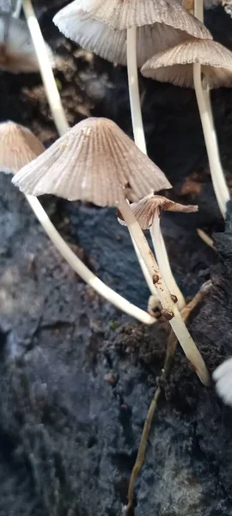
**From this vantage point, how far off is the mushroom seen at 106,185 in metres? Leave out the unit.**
0.099

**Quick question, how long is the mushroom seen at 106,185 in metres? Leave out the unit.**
0.040

